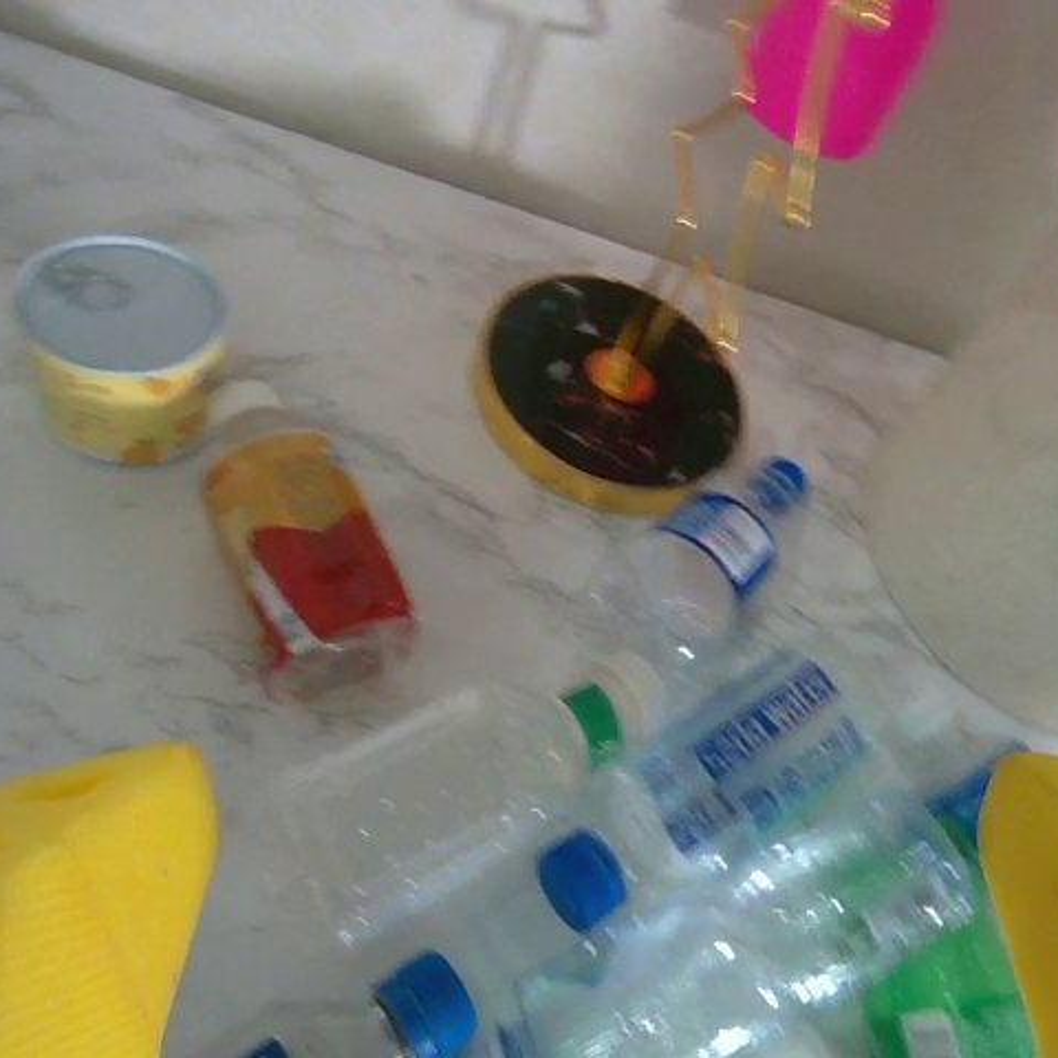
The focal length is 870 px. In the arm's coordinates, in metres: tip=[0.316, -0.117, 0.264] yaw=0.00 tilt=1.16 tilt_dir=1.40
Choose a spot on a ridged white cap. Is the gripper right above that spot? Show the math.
Ridged white cap: at (245, 395)
Where the gripper would land: (339, 1000)
Offset right in the picture ≈ -0.079 m
Offset up in the picture ≈ 0.215 m
Picture right, in the arm's axes = (cos(yaw), sin(yaw)) = (cos(0.00), sin(0.00)) = (1.000, 0.000)
Picture up, in the arm's axes = (-sin(yaw), cos(yaw)) = (0.000, 1.000)
Move = offset right * picture right + offset up * picture up = -0.079 * (1.000, 0.000) + 0.215 * (0.000, 1.000) = (-0.079, 0.215) m
New position = tip + move = (0.316, -0.117) + (-0.079, 0.215) = (0.237, 0.098) m
Distance to move = sqrt((-0.079)^2 + 0.215^2) = 0.229 m
Lined up (within 0.02 m)? 0.229 >= 0.02, so no
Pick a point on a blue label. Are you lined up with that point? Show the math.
Blue label: at (715, 523)
Where the gripper would land: (339, 1000)
Offset right in the picture ≈ 0.127 m
Offset up in the picture ≈ 0.194 m
Picture right, in the arm's axes = (cos(yaw), sin(yaw)) = (cos(0.00), sin(0.00)) = (1.000, 0.000)
Picture up, in the arm's axes = (-sin(yaw), cos(yaw)) = (0.000, 1.000)
Move = offset right * picture right + offset up * picture up = 0.127 * (1.000, 0.000) + 0.194 * (0.000, 1.000) = (0.127, 0.194) m
New position = tip + move = (0.316, -0.117) + (0.127, 0.194) = (0.443, 0.077) m
Distance to move = sqrt(0.127^2 + 0.194^2) = 0.232 m
Lined up (within 0.02 m)? 0.232 >= 0.02, so no
